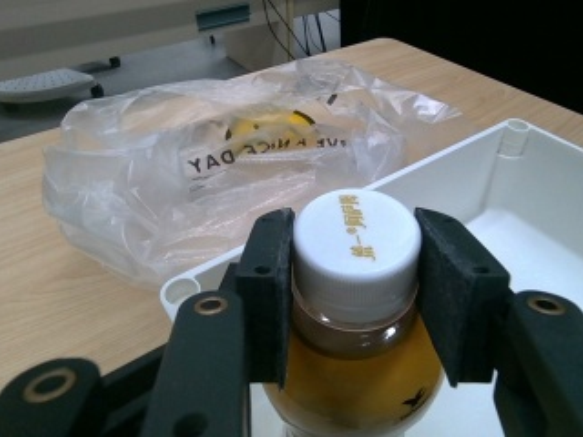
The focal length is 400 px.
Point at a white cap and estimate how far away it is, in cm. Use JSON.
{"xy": [361, 295], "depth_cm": 7.9}
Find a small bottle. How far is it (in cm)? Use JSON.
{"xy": [363, 363], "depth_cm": 8.5}
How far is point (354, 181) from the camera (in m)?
0.251
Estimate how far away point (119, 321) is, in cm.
26.9
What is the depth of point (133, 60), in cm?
203.0
